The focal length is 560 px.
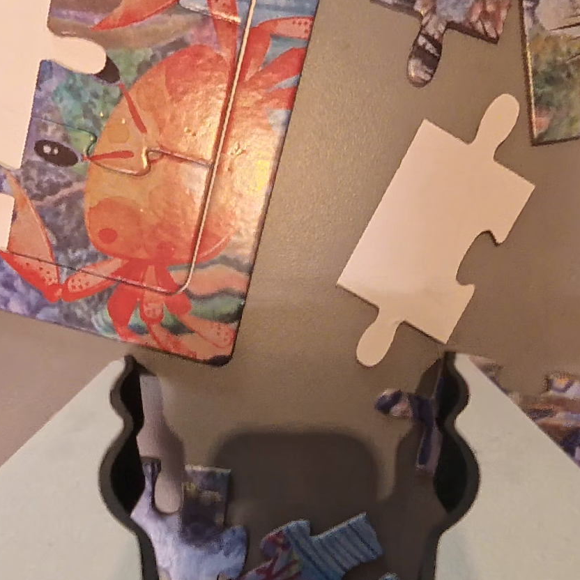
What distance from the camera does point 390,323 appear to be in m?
0.153

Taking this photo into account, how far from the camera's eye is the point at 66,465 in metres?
0.090

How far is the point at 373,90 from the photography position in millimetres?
159

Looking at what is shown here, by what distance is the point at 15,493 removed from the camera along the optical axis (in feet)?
0.274

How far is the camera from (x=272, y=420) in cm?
15.2

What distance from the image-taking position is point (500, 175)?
6.21 inches

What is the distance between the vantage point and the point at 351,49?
0.524 feet

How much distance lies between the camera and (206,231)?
0.154 m
